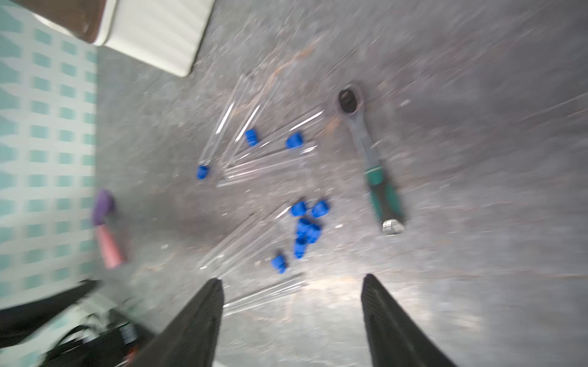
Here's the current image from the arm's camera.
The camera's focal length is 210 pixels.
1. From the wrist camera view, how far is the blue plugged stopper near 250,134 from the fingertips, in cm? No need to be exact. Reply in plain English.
The distance separating the blue plugged stopper near 250,134 from the fingertips is 24 cm.
